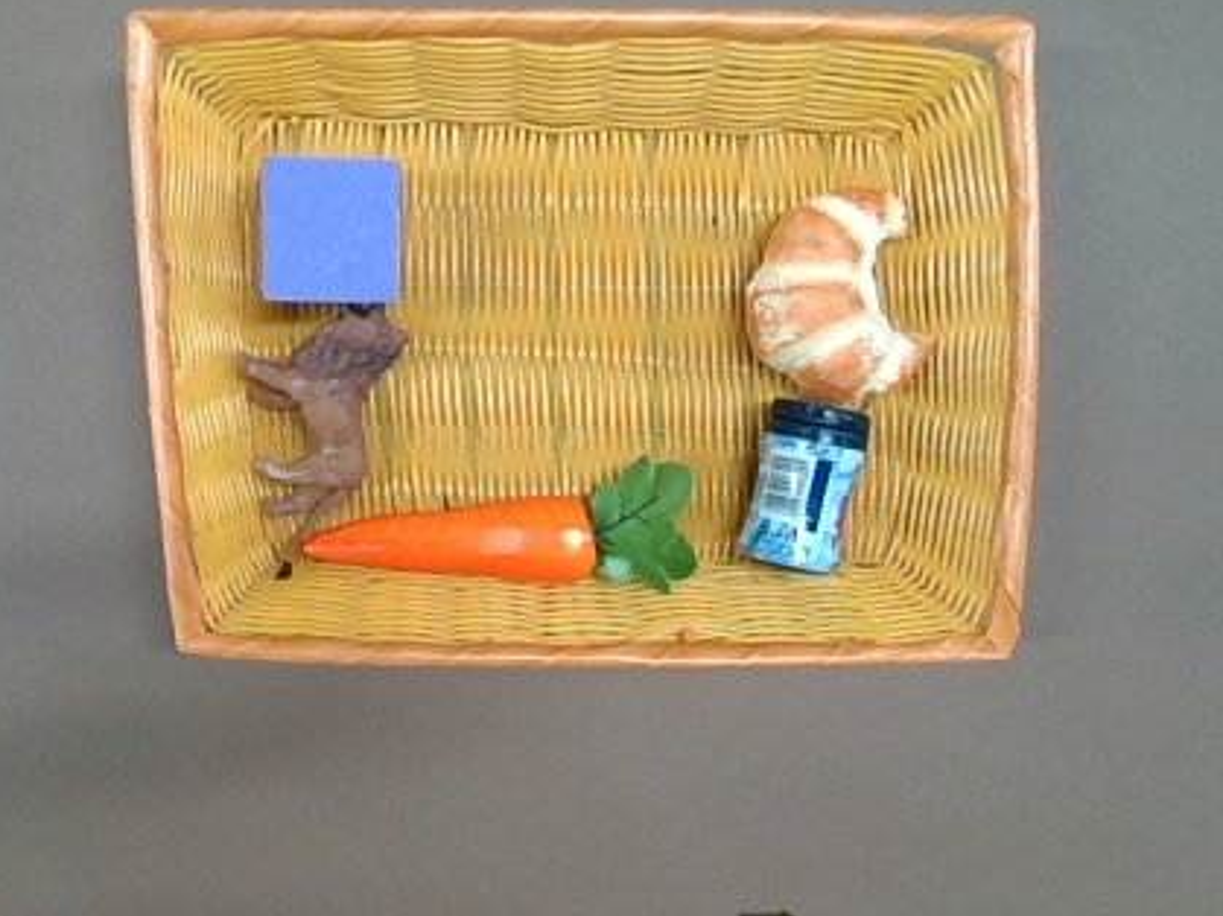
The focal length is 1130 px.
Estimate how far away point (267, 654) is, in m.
0.514
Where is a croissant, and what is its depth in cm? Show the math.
Location: (812, 299)
Edge pixels: (814, 199), (851, 405)
Span in the image = sqrt((851 - 814)^2 + (405 - 199)^2) = 209 px
Real span ≈ 9.7 cm
Distance from the camera = focal length * real span / span in the image = 1130 * 9.7 / 209 = 52.4 cm
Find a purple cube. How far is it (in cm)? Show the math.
Location: (325, 211)
Edge pixels: (329, 158), (329, 301)
Span in the image = 301 - 158 = 143 px
Real span ≈ 6.0 cm
Distance from the camera = focal length * real span / span in the image = 1130 * 6.0 / 143 = 47.4 cm
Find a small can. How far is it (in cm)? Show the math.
Location: (812, 459)
Edge pixels: (786, 567), (823, 408)
Span in the image = sqrt((823 - 786)^2 + (567 - 408)^2) = 163 px
Real span ≈ 7.6 cm
Distance from the camera = focal length * real span / span in the image = 1130 * 7.6 / 163 = 52.7 cm
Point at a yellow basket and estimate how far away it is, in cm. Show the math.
Location: (605, 167)
Edge pixels: (147, 336), (1034, 336)
Span in the image = 1034 - 147 = 887 px
Real span ≈ 39.1 cm
Distance from the camera = focal length * real span / span in the image = 1130 * 39.1 / 887 = 49.8 cm
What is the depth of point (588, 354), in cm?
55.9
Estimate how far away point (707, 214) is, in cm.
54.9
